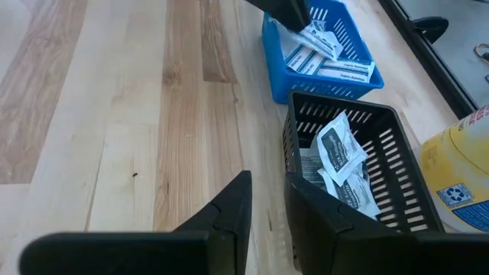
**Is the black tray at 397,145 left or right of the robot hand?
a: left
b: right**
b

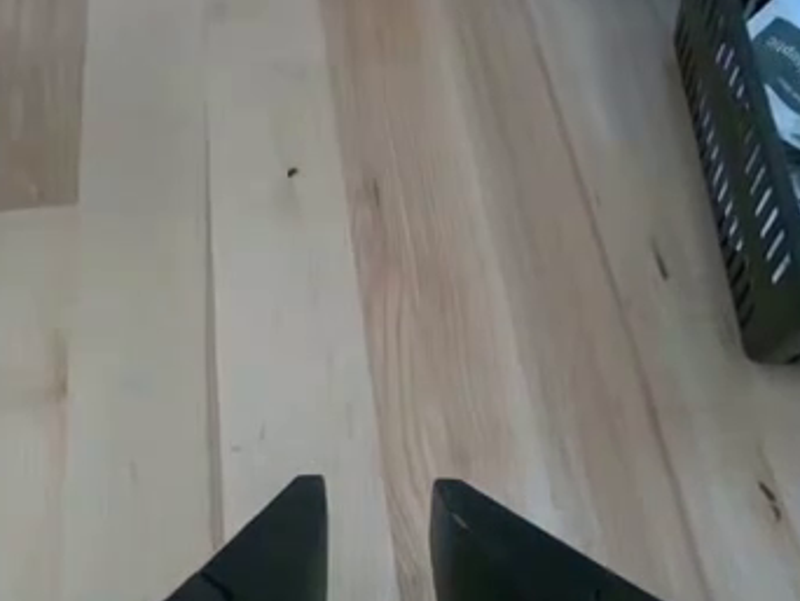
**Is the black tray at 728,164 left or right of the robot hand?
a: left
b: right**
b

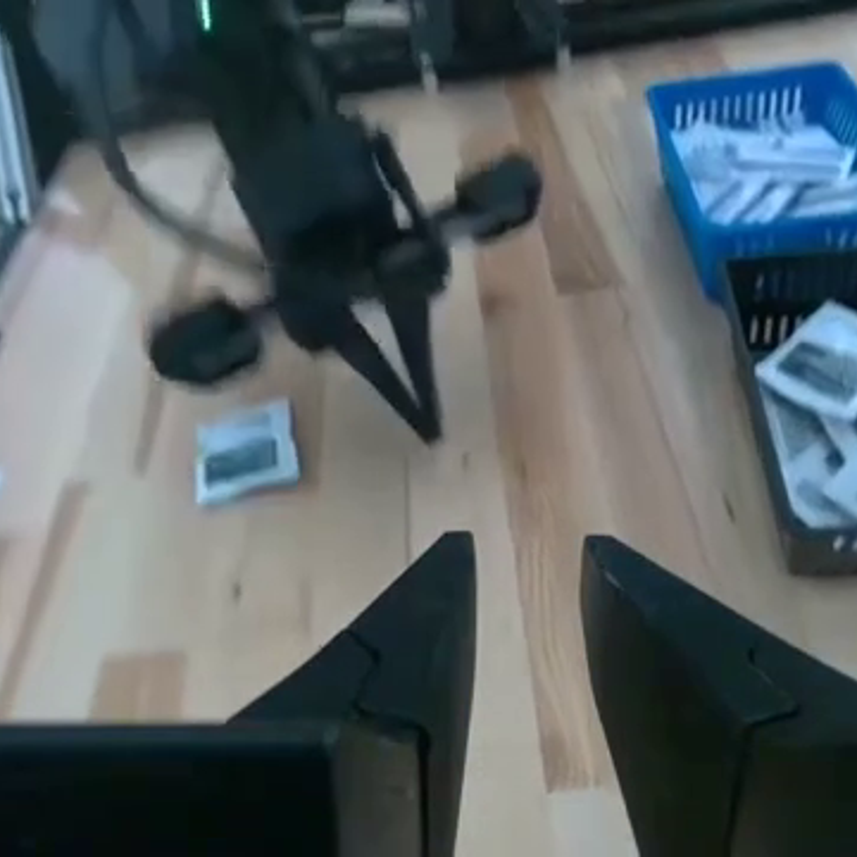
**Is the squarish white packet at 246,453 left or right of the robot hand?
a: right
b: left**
b

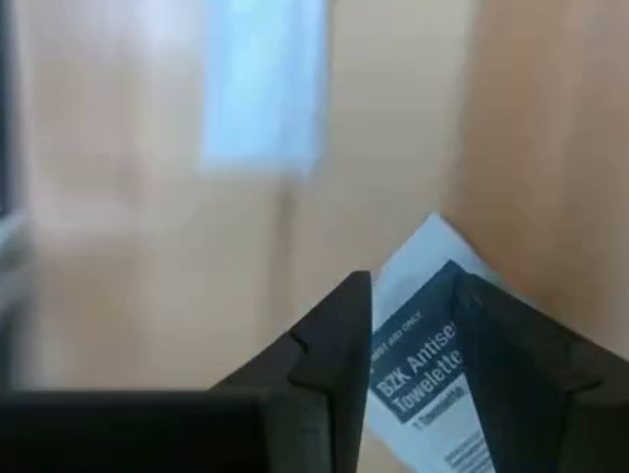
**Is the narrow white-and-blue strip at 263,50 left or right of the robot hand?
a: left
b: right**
a

